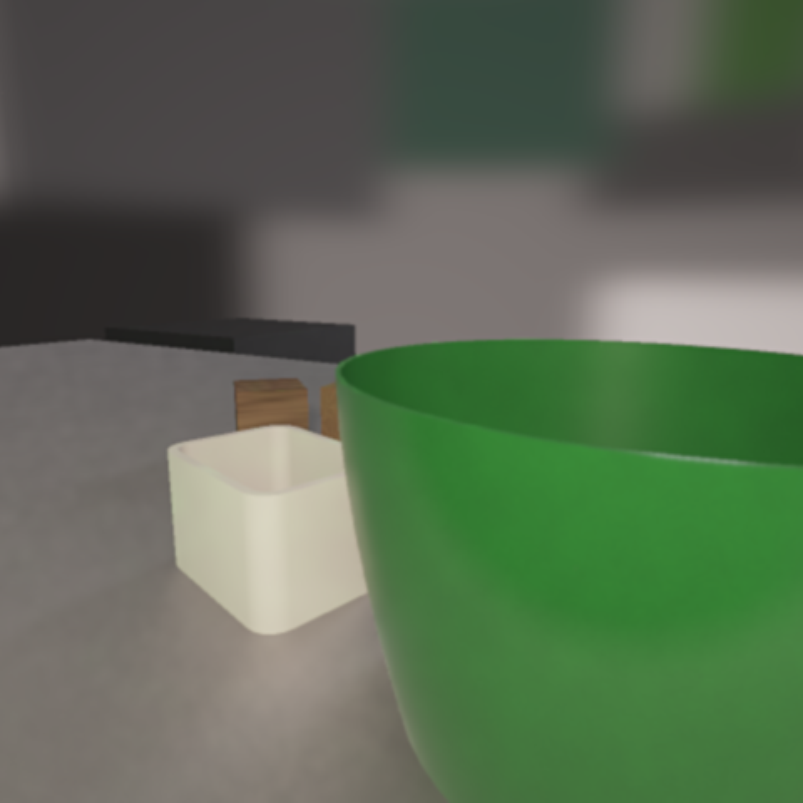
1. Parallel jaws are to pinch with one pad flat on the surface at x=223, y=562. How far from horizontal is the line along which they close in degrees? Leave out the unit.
0
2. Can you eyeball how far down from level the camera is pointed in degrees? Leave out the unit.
12
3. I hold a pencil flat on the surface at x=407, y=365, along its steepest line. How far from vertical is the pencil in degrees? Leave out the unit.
3
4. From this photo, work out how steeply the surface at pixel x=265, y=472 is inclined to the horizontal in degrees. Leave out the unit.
90
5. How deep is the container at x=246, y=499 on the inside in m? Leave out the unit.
0.042
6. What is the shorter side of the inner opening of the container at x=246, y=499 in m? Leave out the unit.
0.047
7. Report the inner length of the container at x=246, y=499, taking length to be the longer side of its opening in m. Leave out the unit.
0.064
